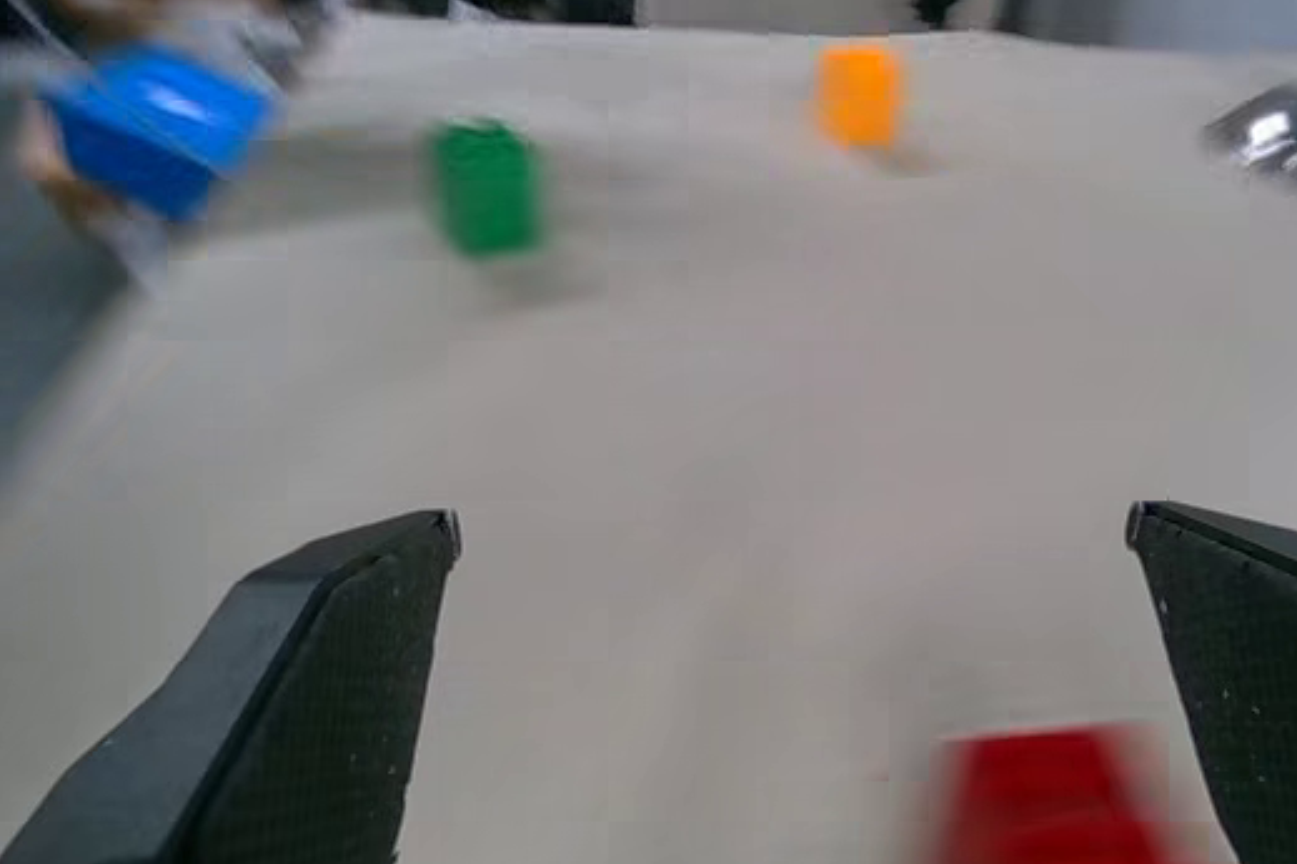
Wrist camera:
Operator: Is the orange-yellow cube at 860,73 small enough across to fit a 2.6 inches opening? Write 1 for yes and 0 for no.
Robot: 1
